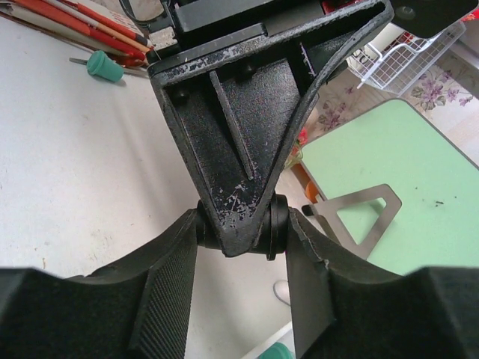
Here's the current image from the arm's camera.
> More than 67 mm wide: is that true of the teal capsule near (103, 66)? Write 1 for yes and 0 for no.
0
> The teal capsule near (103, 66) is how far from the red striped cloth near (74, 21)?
10.5 cm
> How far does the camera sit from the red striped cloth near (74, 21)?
44.5 cm
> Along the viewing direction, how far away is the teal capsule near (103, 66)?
41.5 cm
